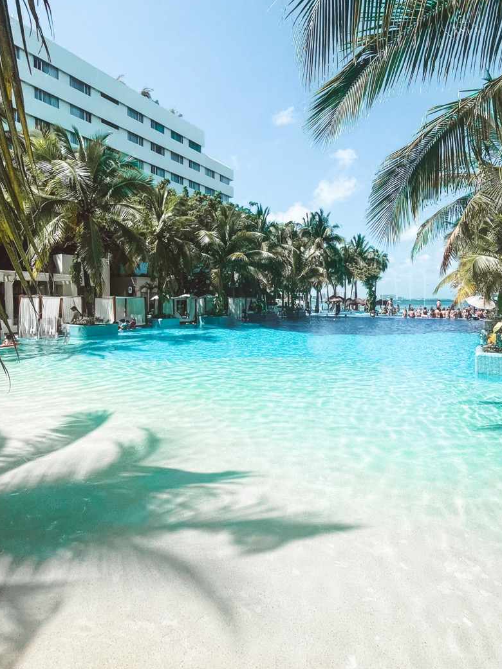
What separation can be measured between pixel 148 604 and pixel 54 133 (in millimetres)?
20876

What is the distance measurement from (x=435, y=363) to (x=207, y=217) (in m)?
20.7

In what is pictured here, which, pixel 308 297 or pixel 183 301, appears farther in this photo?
pixel 308 297

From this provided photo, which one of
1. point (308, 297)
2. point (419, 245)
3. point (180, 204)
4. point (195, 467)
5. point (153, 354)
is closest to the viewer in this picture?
point (195, 467)

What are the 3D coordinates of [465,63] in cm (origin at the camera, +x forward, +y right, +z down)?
(435, 202, -255)

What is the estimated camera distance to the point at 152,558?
3511 mm

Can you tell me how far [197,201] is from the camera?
3297cm

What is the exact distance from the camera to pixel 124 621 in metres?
2.87

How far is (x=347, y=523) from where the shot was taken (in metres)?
4.05

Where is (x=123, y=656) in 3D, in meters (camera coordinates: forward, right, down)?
(2.60, -0.66, 1.67)

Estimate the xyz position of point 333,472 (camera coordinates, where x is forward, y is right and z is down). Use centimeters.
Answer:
(518, 88, 147)

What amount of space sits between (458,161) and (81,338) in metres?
16.9

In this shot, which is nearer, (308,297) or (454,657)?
(454,657)

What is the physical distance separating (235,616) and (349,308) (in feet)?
182

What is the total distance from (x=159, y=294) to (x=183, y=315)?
3.27m

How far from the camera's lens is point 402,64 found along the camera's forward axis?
4.66 meters

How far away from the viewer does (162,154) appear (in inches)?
1870

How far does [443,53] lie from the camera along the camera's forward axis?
4405 mm

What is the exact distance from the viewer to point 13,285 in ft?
77.0

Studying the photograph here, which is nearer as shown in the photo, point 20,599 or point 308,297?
point 20,599

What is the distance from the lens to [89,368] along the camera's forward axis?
12.3 meters

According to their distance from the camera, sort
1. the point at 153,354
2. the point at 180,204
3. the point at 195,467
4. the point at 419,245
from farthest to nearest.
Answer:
1. the point at 180,204
2. the point at 153,354
3. the point at 419,245
4. the point at 195,467

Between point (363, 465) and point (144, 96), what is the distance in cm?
4740
